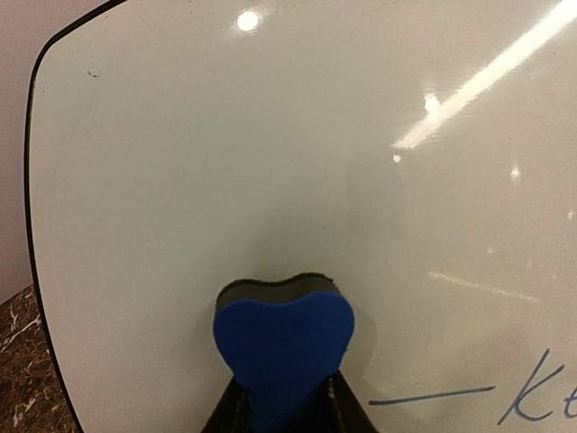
How far is the spot at pixel (x=357, y=19) from where the picture was taken?
Options: 18.8cm | 9.0cm
-> 9.0cm
Which of the two, the spot at pixel (x=100, y=349) or the spot at pixel (x=312, y=327), is further from the camera?
Options: the spot at pixel (x=100, y=349) | the spot at pixel (x=312, y=327)
-> the spot at pixel (x=100, y=349)
So how far away from us is the spot at pixel (x=245, y=372) in this picture?
Options: 4.1cm | 7.7cm | 14.7cm
-> 7.7cm
